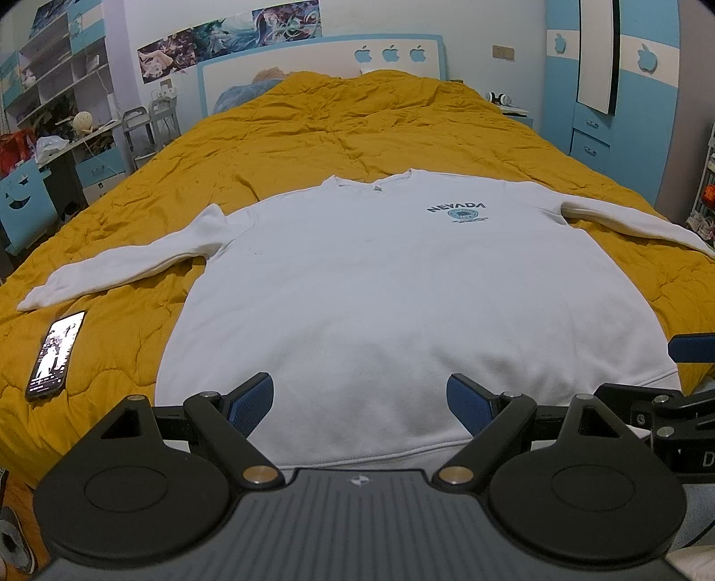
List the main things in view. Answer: Bed, quilt, sweatshirt, phone, chair, wardrobe, shelves, wall posters, gripper
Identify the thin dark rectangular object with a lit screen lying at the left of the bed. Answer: It is a smartphone.
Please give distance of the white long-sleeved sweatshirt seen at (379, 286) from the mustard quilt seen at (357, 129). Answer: It's about 34.3 inches.
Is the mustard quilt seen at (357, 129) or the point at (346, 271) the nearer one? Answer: The closer one is the point at (346, 271).
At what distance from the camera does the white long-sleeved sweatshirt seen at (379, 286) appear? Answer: It's about 12.9 inches away.
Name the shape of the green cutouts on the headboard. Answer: The cutouts on the headboard are blue, not green, and they are shaped like apples.
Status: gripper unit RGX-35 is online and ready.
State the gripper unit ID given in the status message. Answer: RGX-35
